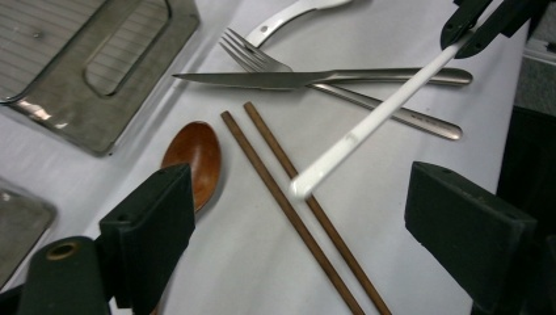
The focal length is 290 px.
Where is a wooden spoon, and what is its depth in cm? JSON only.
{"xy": [193, 147], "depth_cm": 19.3}
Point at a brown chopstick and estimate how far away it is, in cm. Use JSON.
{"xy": [234, 127], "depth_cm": 21.0}
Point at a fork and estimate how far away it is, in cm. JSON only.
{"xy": [256, 62], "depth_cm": 23.1}
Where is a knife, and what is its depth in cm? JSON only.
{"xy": [282, 82], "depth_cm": 21.8}
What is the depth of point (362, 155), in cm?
20.5
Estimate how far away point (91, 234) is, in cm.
19.0
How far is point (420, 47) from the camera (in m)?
0.239
